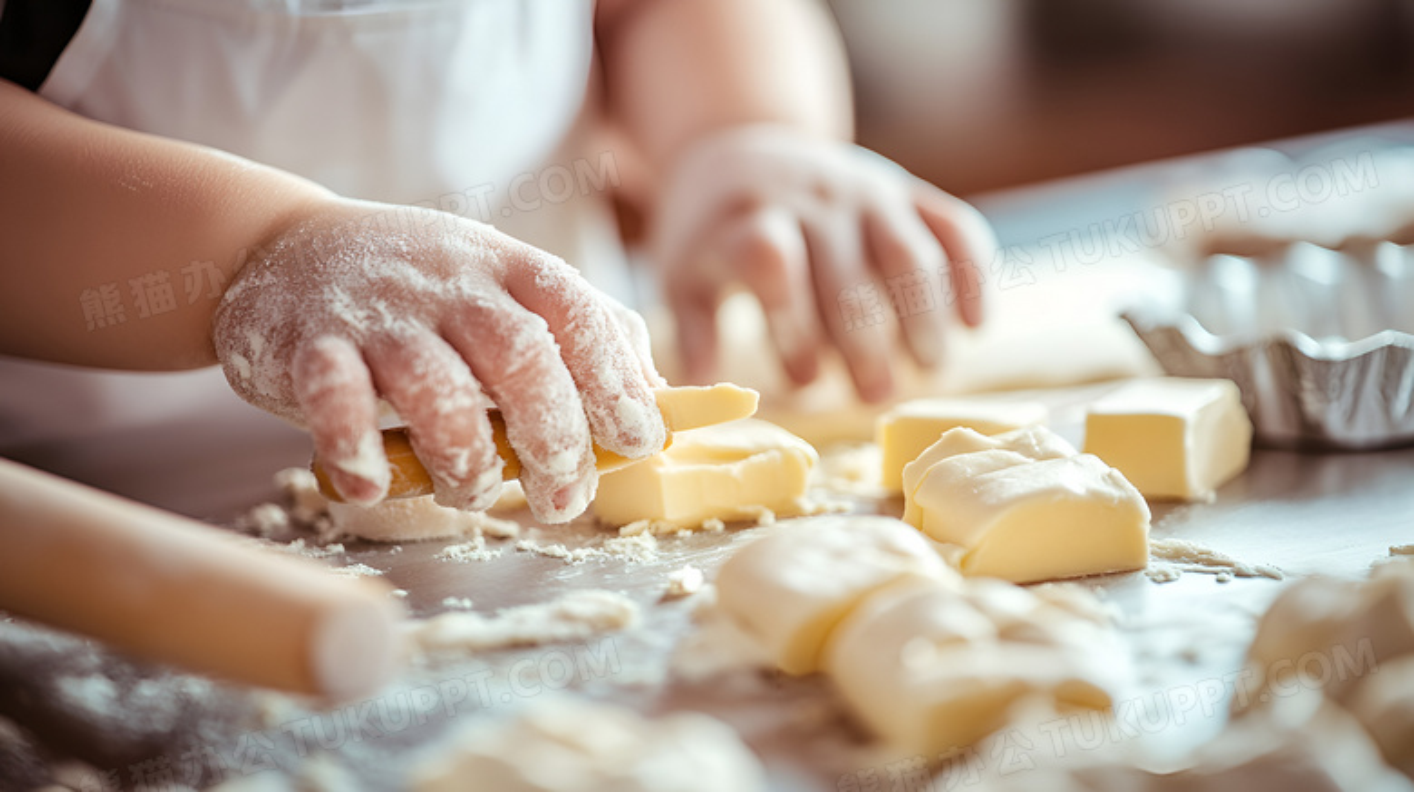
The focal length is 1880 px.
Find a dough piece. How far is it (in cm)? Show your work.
Position in the image: (952, 666)
Endpoints: (825, 658), (1101, 680)
Size in pixels = √((1101 - 825)² + (680 - 658)²) = 277 px
Physical size ≈ 6.0 cm
Distance = focal length × physical size / size in pixels = 1880 × 6.0 / 277 = 40.7 cm
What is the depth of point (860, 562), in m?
0.45
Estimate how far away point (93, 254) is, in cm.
52.6
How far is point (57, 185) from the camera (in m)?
0.53
